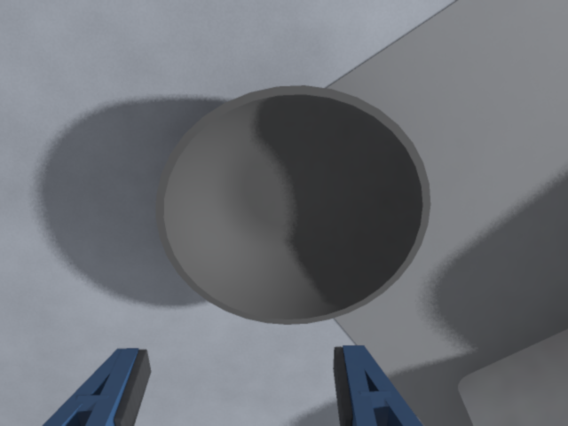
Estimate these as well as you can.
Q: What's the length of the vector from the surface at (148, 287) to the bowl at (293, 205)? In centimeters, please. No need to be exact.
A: 8
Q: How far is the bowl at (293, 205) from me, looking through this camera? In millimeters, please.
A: 214
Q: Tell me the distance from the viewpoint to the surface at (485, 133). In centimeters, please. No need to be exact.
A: 21
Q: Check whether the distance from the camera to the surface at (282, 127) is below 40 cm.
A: yep
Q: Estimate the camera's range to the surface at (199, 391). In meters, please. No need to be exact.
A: 0.28
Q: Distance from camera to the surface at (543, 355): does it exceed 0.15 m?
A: yep
